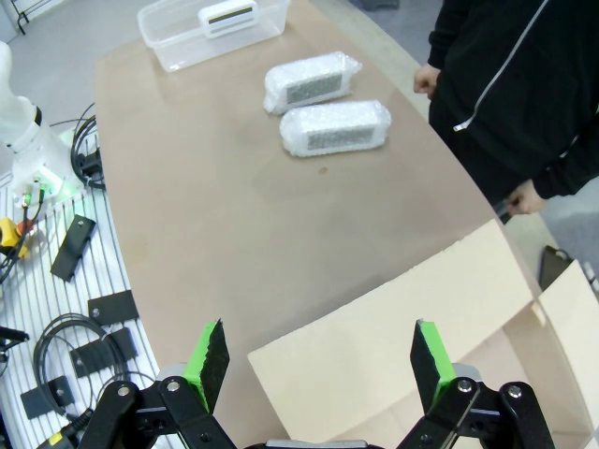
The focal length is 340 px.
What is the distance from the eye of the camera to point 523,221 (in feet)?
4.94

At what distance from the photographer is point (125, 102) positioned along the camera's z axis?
62.1 cm

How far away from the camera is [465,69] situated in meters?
0.57

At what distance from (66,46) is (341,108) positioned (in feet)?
9.77

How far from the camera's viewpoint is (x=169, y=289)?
18.53 inches

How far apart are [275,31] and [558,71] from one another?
0.59 meters

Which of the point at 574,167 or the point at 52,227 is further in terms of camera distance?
the point at 52,227

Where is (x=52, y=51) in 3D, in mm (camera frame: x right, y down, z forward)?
(-2175, -1590, 2091)

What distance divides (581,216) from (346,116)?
6.294 feet

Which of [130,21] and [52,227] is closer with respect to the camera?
[52,227]

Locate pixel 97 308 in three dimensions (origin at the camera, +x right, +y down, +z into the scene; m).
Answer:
(-0.403, 0.152, 0.581)

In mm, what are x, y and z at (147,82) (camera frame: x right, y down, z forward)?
(-335, -329, 642)

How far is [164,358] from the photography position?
431 millimetres

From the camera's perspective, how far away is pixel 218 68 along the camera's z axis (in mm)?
653

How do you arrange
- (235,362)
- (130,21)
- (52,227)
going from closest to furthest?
(235,362)
(52,227)
(130,21)

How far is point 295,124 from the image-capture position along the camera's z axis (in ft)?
1.64

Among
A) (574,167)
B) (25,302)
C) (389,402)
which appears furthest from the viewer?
(25,302)

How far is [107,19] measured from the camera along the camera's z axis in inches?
87.96

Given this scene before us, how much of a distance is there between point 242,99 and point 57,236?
1.743 feet

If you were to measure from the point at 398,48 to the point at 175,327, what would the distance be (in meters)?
2.24

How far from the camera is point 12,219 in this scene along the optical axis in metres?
0.67

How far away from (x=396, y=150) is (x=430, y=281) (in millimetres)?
299

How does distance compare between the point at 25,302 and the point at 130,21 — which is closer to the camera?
the point at 25,302
